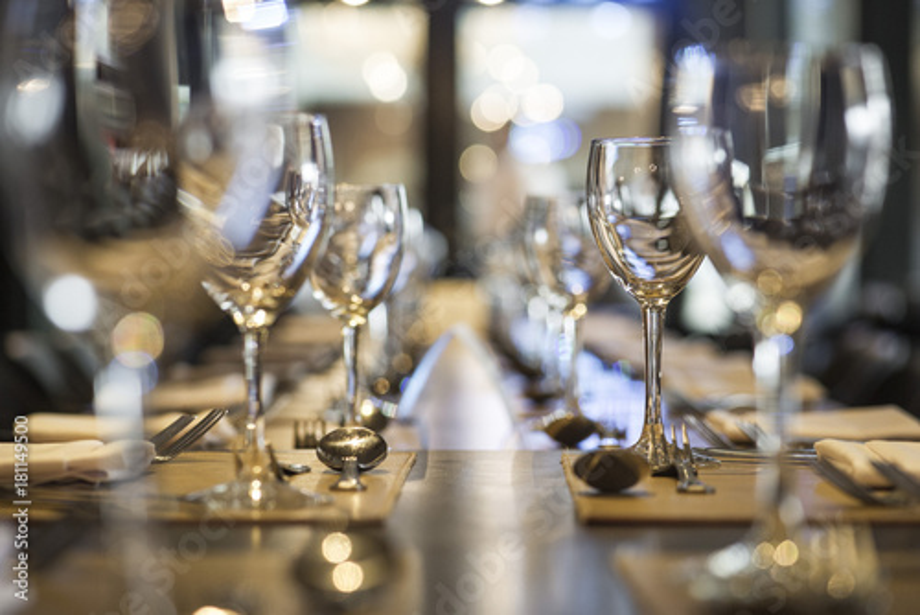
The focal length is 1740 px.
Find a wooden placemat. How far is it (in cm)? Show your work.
Pixel: (218, 474)
Opposite edges: (0, 503), (402, 485)
Size in pixels = sqrt((402 - 0)^2 + (503 - 485)^2) = 402 px
True size: about 21.8 cm
Depth = focal length * true size / size in pixels = 1740 * 21.8 / 402 = 94.4 cm
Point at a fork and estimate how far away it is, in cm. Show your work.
Pixel: (856, 487)
Opposite edges: (812, 466), (902, 505)
Size in pixels = sqrt((902 - 812)^2 + (505 - 466)^2) = 98 px
True size: about 5.4 cm
Depth = focal length * true size / size in pixels = 1740 * 5.4 / 98 = 95.9 cm
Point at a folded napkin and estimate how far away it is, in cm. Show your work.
Pixel: (111, 428)
Opposite edges: (30, 426), (236, 433)
Size in pixels = sqrt((236 - 30)^2 + (433 - 426)^2) = 206 px
True size: about 13.7 cm
Depth = focal length * true size / size in pixels = 1740 * 13.7 / 206 = 115.7 cm
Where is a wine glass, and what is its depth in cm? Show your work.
Pixel: (643, 249)
Opposite edges: (632, 139), (665, 470)
Size in pixels = sqrt((665 - 632)^2 + (470 - 139)^2) = 333 px
True size: about 19.9 cm
Depth = focal length * true size / size in pixels = 1740 * 19.9 / 333 = 104.0 cm
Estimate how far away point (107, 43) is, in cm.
69.5
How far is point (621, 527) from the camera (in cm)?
86.4
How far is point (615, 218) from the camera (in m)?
1.038
